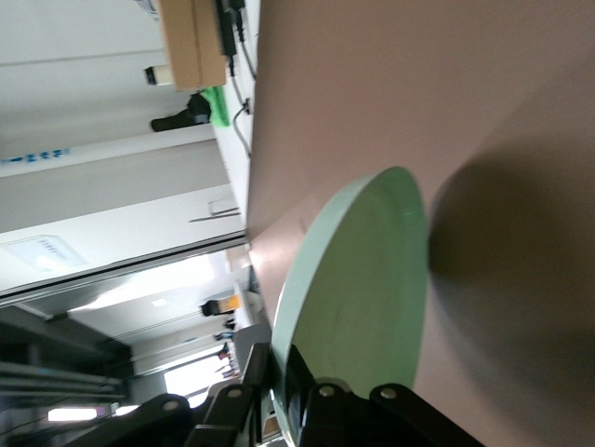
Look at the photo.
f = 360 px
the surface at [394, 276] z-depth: 25.3 cm
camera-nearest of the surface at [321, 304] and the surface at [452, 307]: the surface at [321, 304]
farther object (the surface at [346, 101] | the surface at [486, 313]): the surface at [346, 101]
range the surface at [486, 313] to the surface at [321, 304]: 11.8 cm
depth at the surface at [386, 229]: 23.6 cm
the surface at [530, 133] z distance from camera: 17.5 cm
